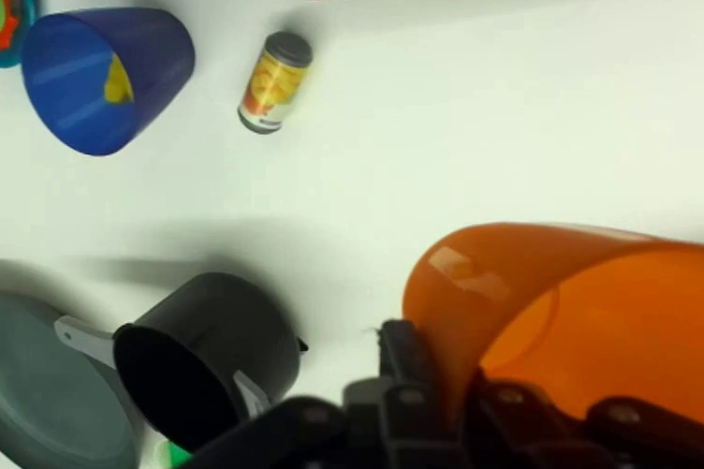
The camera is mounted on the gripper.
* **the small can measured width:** 25 millimeters
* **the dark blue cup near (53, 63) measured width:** 92 millimeters
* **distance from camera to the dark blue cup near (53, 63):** 393 millimeters
